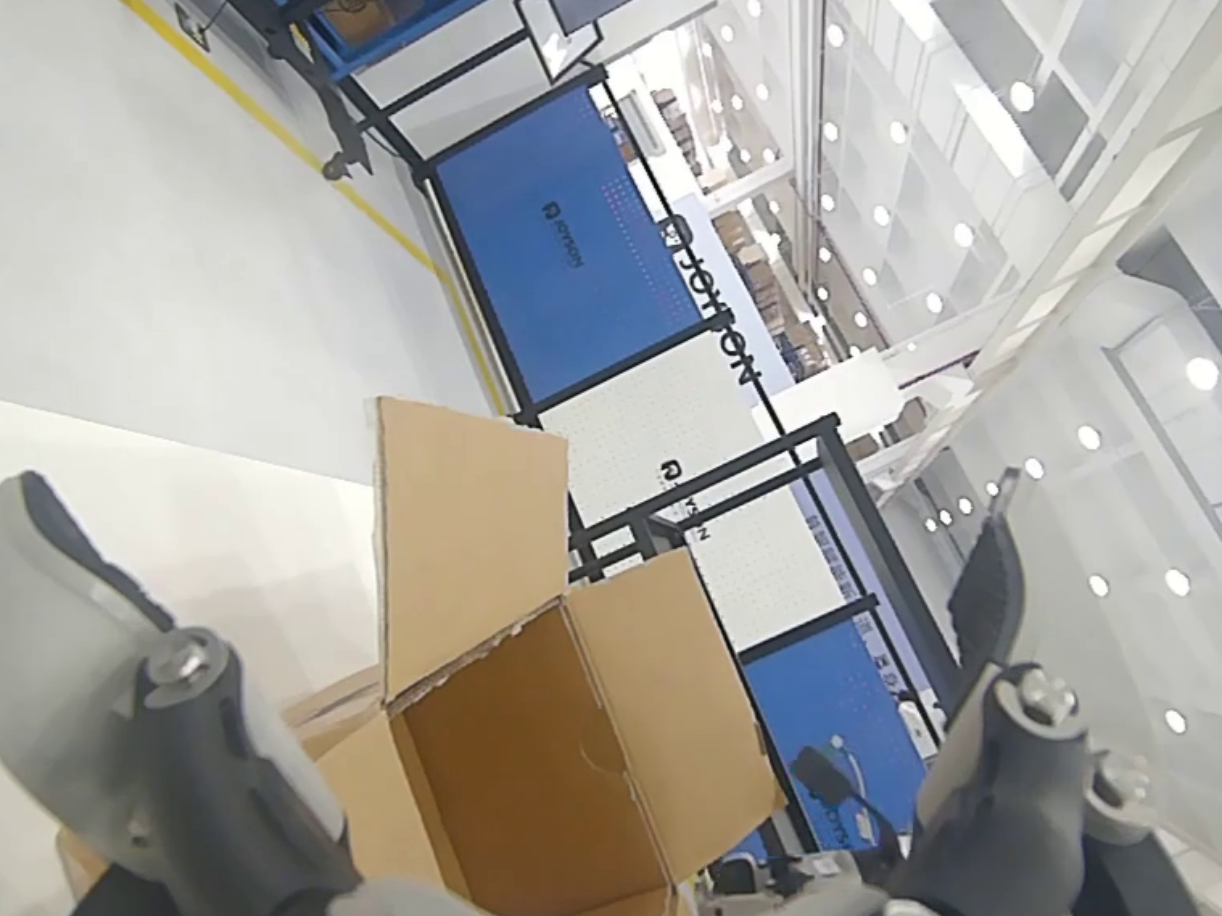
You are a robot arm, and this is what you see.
Test: the blue sign seen at (564, 245) width greater than 0.4 m? Return a boolean.
True
Report the depth value at the blue sign seen at (564, 245). (in metres) Roughly is fine.
3.7 m.
